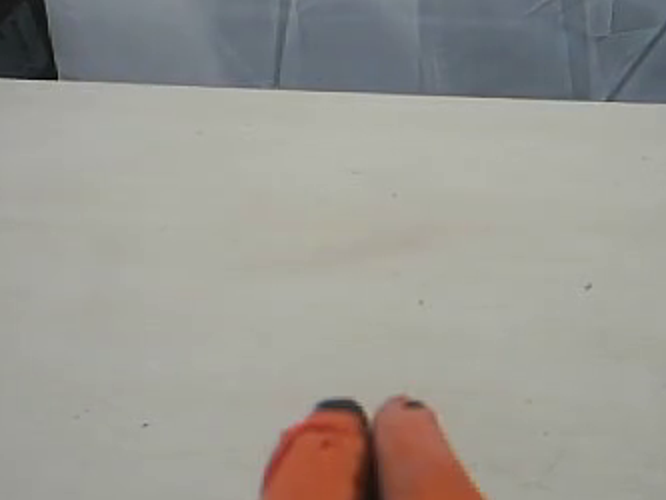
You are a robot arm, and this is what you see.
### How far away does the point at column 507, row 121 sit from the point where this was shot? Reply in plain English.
0.671 m from the camera.

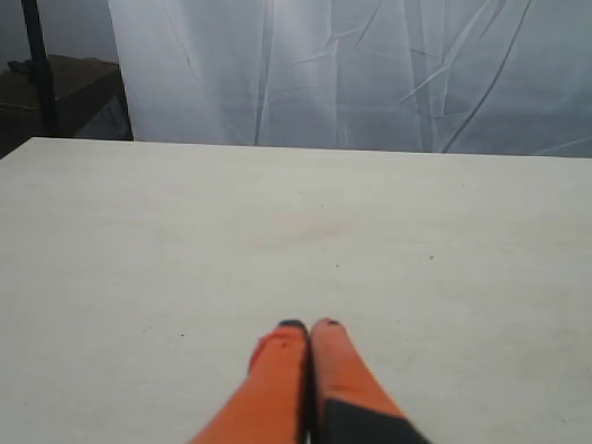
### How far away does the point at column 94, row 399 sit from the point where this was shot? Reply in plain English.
0.360 m from the camera.

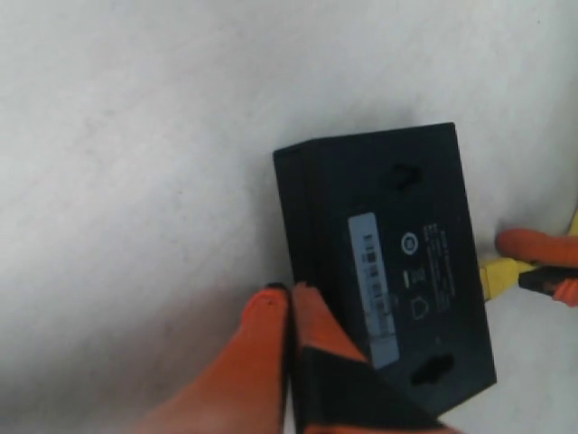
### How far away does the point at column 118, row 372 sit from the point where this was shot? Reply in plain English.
0.103 m from the camera.

